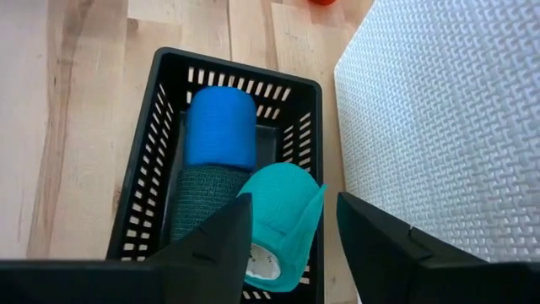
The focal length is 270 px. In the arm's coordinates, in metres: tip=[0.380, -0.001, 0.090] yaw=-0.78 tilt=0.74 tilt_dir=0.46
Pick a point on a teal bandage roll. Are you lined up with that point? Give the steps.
Teal bandage roll: pixel (288, 194)
Going straight down, the gripper lands at: (281, 209)
Gap right in the picture ≈ 0.004 m
Gap up in the picture ≈ 0.008 m
Picture right, in the arm's axes = (cos(yaw), sin(yaw)) = (cos(-0.78), sin(-0.78)) = (0.711, -0.703)
Picture up, in the arm's axes = (-sin(yaw), cos(yaw)) = (0.703, 0.711)
Move = gap right * picture right + gap up * picture up = 0.004 * (0.711, -0.703) + 0.008 * (0.703, 0.711) = (0.008, 0.003) m
New position = tip + move = (0.380, -0.001) + (0.008, 0.003) = (0.388, 0.002) m
Distance to move = sqrt(0.008^2 + 0.003^2) = 0.009 m
Lined up (within 0.02 m)? 0.009 < 0.02, so yes
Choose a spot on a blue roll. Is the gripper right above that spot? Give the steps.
Blue roll: pixel (222, 113)
Going straight down, the gripper lands at: (281, 209)
Gap right in the picture ≈ -0.028 m
Gap up in the picture ≈ 0.064 m
Picture right, in the arm's axes = (cos(yaw), sin(yaw)) = (cos(-0.78), sin(-0.78)) = (0.711, -0.703)
Picture up, in the arm's axes = (-sin(yaw), cos(yaw)) = (0.703, 0.711)
Move = gap right * picture right + gap up * picture up = -0.028 * (0.711, -0.703) + 0.064 * (0.703, 0.711) = (0.025, 0.065) m
New position = tip + move = (0.380, -0.001) + (0.025, 0.065) = (0.405, 0.064) m
Distance to move = sqrt(0.025^2 + 0.065^2) = 0.070 m
Lined up (within 0.02 m)? 0.070 >= 0.02, so no
